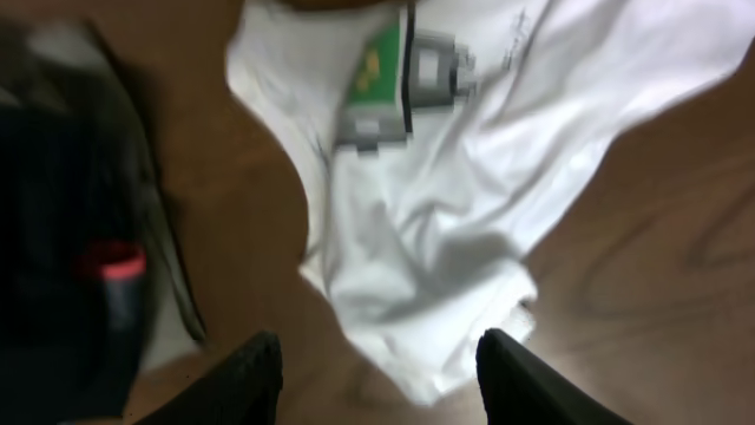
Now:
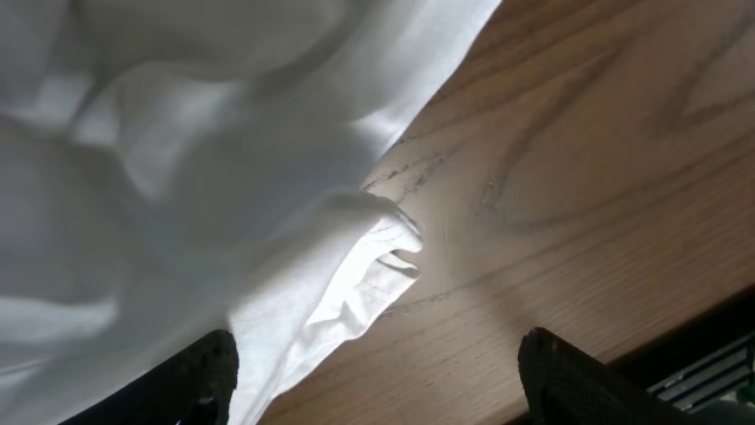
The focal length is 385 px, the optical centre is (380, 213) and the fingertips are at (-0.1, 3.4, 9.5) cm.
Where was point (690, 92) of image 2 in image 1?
[708, 243]
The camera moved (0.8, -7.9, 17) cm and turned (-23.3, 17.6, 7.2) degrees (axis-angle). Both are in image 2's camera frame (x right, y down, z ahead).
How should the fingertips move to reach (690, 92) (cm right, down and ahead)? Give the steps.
In image 1: (708, 243)
Lens distortion: small
With the camera's turn undone = (708, 243) rotated by (23.3, -17.6, -7.2) degrees = (547, 59)
Disparity in x = 547 − 690 = -143 px
Pixels from centre = 547 − 380 = 167 px
Depth = (focal length × move right − pixels from centre × move ahead) ÷ disparity = (385 × 0.8 − 167 × 17) ÷ (-143) = (308 − 2839) ÷ (-143) = -2531 ÷ (-143) = 17.7 cm
Right of the camera ≈ 14.5 cm
Down from the camera ≈ -5.6 cm
From the fingertips = (right, down, depth) − fingertips = (14.5, -5.6, 17.7) − (-0.1, 3.4, 9.5) = (14.6, -9.0, 8.2) cm
Is that point where the fingertips would close? no
